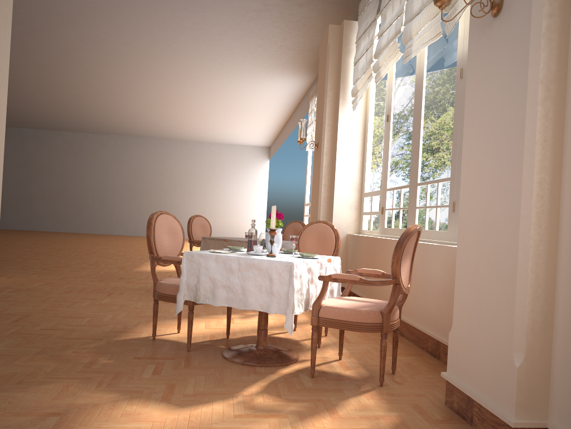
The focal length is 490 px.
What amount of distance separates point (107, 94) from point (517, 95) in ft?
41.7

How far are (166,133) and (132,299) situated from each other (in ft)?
47.8

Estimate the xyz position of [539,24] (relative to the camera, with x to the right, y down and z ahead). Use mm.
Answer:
(1028, -793, 2001)

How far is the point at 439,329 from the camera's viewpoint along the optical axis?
3.47 m

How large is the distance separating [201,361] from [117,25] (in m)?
6.94

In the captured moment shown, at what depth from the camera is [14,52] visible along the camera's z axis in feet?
32.7

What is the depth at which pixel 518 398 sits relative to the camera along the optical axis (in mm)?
1985

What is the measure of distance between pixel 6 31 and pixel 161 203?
1422cm

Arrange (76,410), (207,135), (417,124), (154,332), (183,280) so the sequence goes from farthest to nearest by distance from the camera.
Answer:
(207,135) → (417,124) → (154,332) → (183,280) → (76,410)

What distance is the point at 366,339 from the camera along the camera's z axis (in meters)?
3.97

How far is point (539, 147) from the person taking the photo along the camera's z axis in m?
1.99

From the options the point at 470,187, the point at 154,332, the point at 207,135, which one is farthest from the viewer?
the point at 207,135

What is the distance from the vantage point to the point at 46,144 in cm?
1956

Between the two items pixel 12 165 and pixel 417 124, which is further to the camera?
pixel 12 165

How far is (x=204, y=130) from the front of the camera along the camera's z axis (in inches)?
694

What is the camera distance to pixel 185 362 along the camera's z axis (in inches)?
120

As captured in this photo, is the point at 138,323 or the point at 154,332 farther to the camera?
the point at 138,323

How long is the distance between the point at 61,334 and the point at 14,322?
59 cm

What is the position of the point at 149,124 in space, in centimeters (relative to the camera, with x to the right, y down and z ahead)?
(-470, -331, 1706)

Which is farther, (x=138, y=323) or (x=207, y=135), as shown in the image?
(x=207, y=135)

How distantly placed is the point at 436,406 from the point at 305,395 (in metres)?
0.67

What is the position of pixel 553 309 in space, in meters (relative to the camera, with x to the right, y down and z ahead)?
(1.08, 0.36, 2.00)

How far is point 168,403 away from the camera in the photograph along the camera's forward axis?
7.78ft
